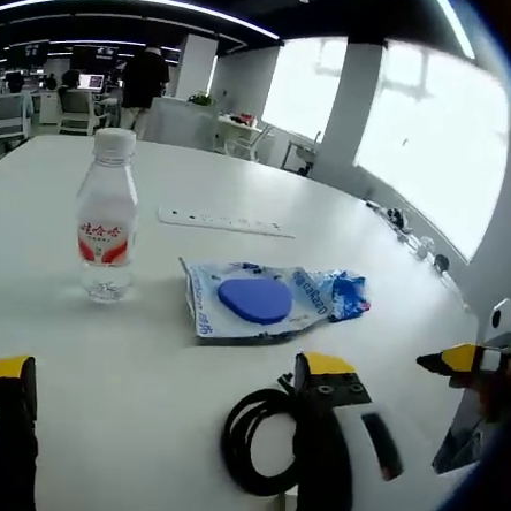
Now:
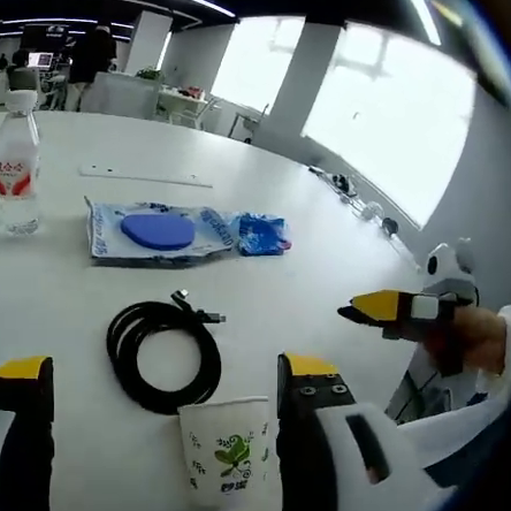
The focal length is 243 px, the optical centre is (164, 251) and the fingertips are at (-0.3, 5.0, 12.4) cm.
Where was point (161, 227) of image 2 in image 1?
[260, 295]
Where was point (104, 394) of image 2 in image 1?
[212, 486]
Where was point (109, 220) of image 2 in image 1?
[207, 287]
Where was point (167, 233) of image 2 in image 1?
[266, 302]
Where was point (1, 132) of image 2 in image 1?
[88, 180]
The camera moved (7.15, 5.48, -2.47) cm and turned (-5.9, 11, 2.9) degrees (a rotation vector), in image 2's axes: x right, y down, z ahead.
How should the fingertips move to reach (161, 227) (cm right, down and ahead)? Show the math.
Same point in image 1: (260, 295)
Lens distortion: too large to triangulate
Depth ~ 34.0 cm
Right of the camera = (x - centre x) * depth / focal length = (161 - 164) * 34.0 / 243 = -0.4 cm
Down from the camera = (y - centre y) * depth / focal length = (227 - 251) * 34.0 / 243 = -3.4 cm
From the fingertips = (right, down, depth) - fingertips = (-0.4, -3.4, 34.0) - (-0.3, 5.0, 12.4) = (-0.1, -8.4, 21.6) cm
Between the fingers? no
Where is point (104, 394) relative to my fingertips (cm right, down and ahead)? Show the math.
Same point in image 1: (212, 486)
Lens distortion: too large to triangulate
Depth ~ 17.1 cm
Right of the camera ~ -5.0 cm
Down from the camera ~ 11.7 cm
From the fingertips = (right, down, depth) - fingertips = (-5.0, 11.7, 17.1) - (-0.3, 5.0, 12.4) = (-4.7, 6.7, 4.7) cm
Between the fingers? no
